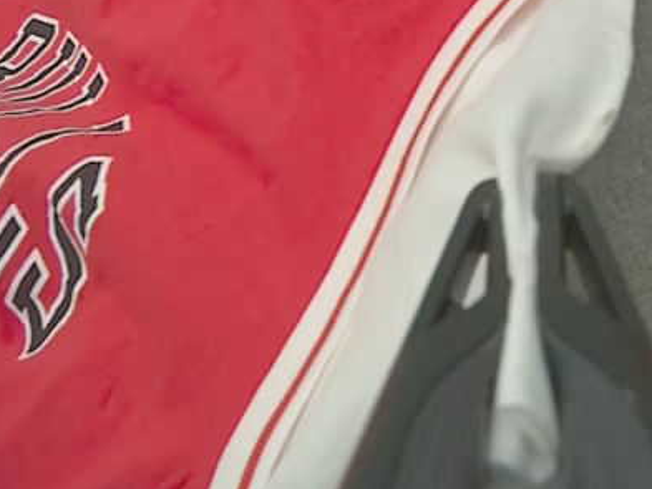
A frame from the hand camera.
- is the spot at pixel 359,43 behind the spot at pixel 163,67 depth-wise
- No.
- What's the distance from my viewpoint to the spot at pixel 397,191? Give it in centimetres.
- 17 centimeters.
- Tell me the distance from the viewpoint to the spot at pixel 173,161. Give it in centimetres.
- 23 centimeters.
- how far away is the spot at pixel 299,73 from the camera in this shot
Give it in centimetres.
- 20 centimeters.
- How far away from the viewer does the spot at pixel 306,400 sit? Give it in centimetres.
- 17 centimeters.
